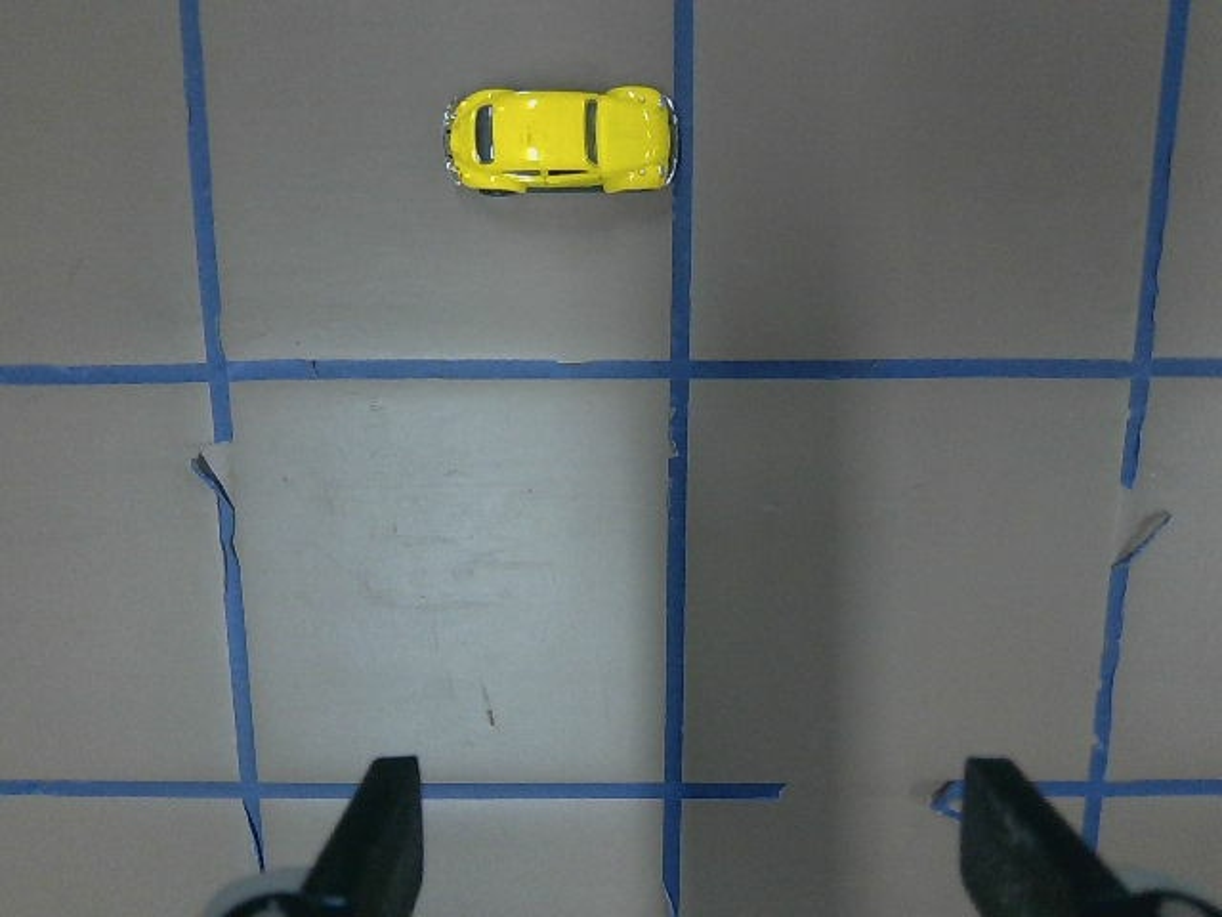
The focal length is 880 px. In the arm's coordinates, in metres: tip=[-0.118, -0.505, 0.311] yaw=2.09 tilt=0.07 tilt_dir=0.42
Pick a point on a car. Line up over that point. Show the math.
Car: pixel (516, 142)
Going straight down, the gripper lands at: (643, 468)
Error right in the image: about -0.060 m
Error up in the image: about 0.162 m
Image right, in the arm's axes = (cos(yaw), sin(yaw)) = (cos(2.09), sin(2.09)) = (-0.496, 0.868)
Image up, in the arm's axes = (-sin(yaw), cos(yaw)) = (-0.868, -0.496)
Move = error right * image right + error up * image up = -0.060 * (-0.496, 0.868) + 0.162 * (-0.868, -0.496) = (-0.111, -0.132) m
Goal = tip + move = (-0.118, -0.505) + (-0.111, -0.132) = (-0.229, -0.637) m
Distance to move = sqrt((-0.111)^2 + (-0.132)^2) = 0.172 m
Lined up to begin with (within 0.02 m)? 0.172 >= 0.02, so no
